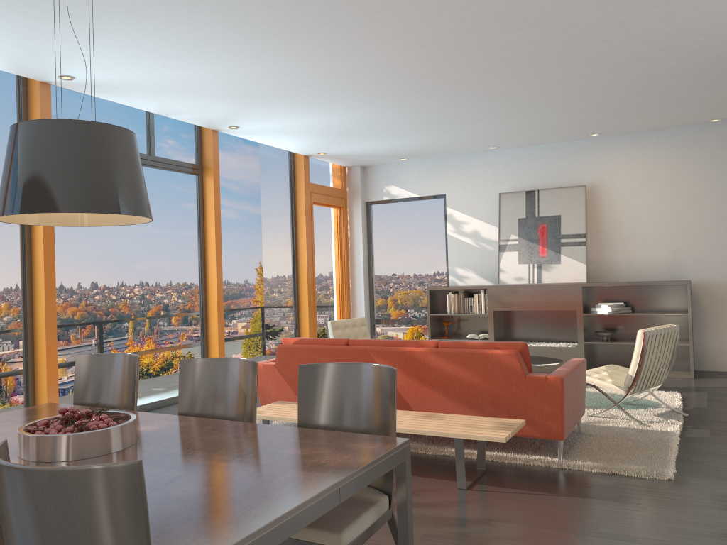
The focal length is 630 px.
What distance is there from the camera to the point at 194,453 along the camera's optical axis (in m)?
2.33

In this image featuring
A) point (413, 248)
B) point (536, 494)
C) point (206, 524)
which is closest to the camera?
point (206, 524)

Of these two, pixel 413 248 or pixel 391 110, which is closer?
pixel 391 110

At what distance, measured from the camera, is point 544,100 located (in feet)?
21.9

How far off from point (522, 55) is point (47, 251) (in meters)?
4.42

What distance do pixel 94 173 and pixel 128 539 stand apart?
139 cm

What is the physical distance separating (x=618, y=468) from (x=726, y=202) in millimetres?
5228

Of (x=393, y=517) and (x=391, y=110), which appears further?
(x=391, y=110)

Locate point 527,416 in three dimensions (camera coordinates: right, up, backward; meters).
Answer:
(1.13, -1.04, -4.35)

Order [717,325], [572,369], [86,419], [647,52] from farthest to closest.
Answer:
[717,325]
[647,52]
[572,369]
[86,419]

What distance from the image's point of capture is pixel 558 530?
10.7 ft

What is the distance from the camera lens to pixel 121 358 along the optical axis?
136 inches

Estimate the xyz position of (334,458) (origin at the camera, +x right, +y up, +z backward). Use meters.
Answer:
(-0.10, -0.67, -2.20)

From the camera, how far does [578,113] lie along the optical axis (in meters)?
7.25

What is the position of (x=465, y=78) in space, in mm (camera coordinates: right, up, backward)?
(942, 1744, -5820)

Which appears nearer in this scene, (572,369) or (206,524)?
(206,524)

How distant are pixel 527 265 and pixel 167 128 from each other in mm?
5029

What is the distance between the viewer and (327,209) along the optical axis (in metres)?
9.93

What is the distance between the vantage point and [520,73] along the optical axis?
5728 mm

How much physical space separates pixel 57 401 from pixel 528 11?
499 cm

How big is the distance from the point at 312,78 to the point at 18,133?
12.1 ft

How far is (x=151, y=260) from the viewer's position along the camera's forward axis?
6.81 meters

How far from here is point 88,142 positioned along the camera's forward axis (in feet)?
7.50
